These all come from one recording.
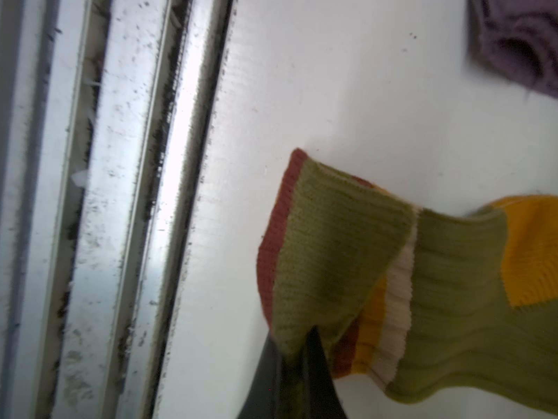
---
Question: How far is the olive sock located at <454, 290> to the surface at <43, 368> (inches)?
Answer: I'd say 7.5 inches.

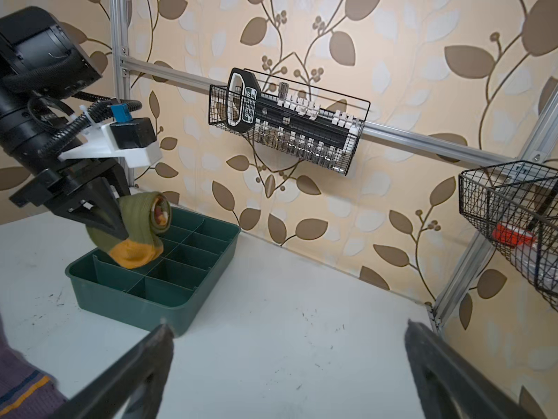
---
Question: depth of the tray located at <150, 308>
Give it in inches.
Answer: The depth is 16.7 inches.

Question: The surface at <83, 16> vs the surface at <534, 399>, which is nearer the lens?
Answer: The surface at <534, 399> is the nearer one.

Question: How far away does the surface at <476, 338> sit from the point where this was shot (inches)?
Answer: Roughly 21.0 inches from the viewpoint.

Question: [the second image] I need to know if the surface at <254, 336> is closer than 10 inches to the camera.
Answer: No.

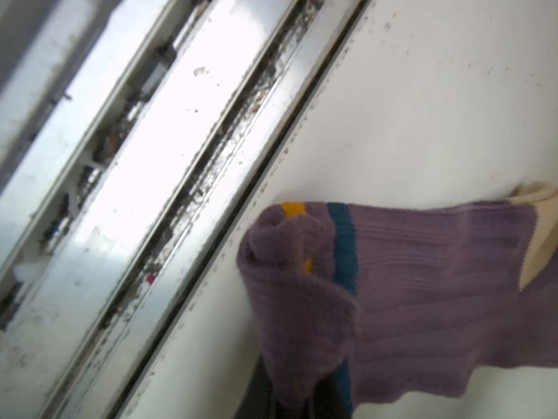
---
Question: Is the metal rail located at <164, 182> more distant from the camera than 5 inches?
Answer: No.

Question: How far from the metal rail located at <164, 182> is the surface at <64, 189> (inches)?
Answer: Looks like 1.1 inches.

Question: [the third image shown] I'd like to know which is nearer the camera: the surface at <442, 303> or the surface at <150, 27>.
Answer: Looks like the surface at <150, 27>.

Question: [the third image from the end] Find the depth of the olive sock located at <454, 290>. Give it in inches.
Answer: It's about 3.9 inches away.

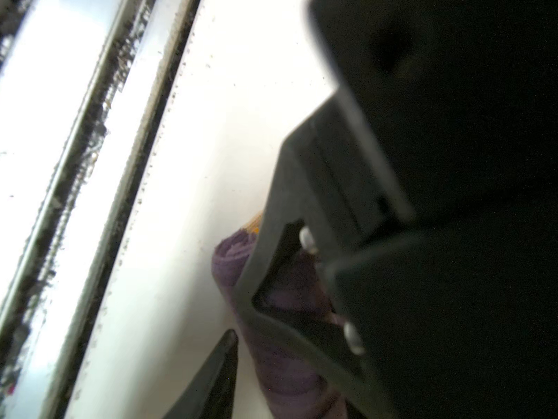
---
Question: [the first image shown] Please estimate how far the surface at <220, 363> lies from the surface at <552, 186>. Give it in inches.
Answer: 7.2 inches

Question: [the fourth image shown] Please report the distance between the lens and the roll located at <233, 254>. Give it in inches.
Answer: Around 3.7 inches.

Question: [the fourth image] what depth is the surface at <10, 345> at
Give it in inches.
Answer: Roughly 3.2 inches from the viewpoint.

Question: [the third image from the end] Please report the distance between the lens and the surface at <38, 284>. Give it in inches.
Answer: Close to 19.9 inches.

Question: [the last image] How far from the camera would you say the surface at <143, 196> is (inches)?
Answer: Around 3.9 inches.

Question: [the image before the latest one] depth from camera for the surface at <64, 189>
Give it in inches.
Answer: Its depth is about 3.1 inches.

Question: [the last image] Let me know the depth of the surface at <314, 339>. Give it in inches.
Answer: Roughly 2.7 inches from the viewpoint.

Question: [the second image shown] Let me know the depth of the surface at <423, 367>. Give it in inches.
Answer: Maybe 3.4 inches.

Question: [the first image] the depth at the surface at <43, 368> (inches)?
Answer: The camera is 4.6 inches from the surface at <43, 368>.

